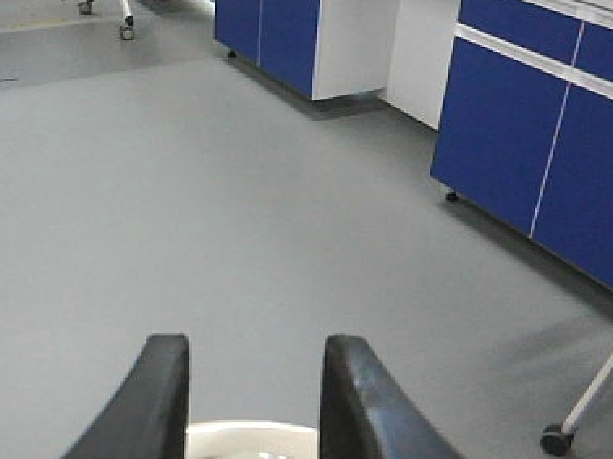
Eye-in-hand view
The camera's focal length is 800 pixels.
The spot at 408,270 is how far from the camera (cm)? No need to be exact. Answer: 206 cm.
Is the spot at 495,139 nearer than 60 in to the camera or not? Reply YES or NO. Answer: NO.
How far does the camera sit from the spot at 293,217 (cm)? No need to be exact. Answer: 226 cm.
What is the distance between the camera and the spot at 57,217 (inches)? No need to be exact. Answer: 85 in.
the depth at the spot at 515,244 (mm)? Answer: 2226 mm.
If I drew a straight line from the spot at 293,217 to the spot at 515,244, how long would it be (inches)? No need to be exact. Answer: 24 in.
